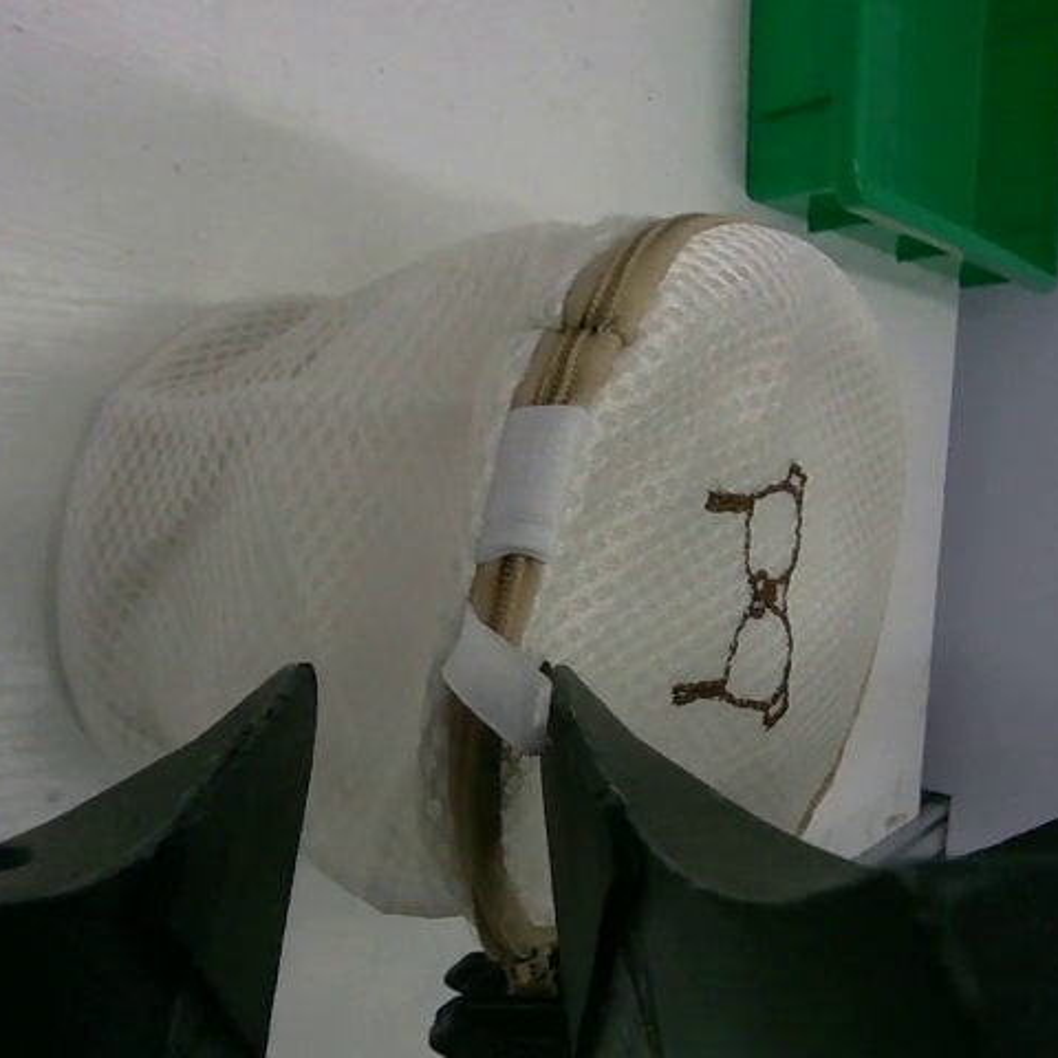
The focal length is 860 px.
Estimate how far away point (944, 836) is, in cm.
70.5
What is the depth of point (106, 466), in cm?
20.0
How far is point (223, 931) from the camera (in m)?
0.090
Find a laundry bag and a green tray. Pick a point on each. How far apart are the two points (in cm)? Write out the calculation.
Laundry bag: at (600, 450), depth ~ 13.2 cm
Green tray: at (904, 120), depth ~ 55.0 cm
Offset in the image plane ~ 36.0 cm
Depth offset = 55.0 - 13.2 = 41.8 cm
Distance = sqrt(offset in the image plane**2 + depth offset**2) = sqrt(36.0**2 + 41.8**2) = 55.2 cm
